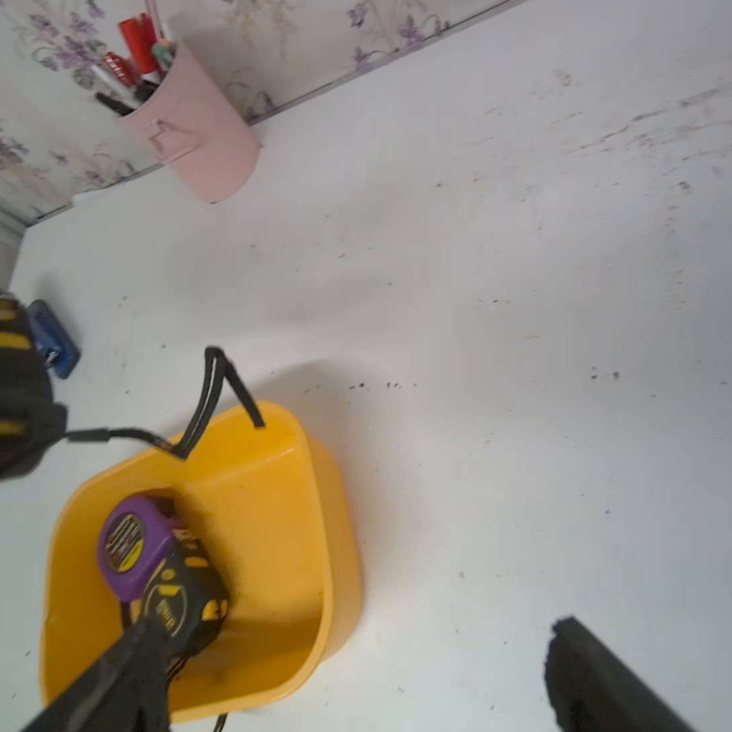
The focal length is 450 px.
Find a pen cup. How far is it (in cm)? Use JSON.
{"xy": [190, 126], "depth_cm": 42.7}
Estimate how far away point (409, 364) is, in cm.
33.4
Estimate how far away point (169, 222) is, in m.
0.533
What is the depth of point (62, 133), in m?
0.583
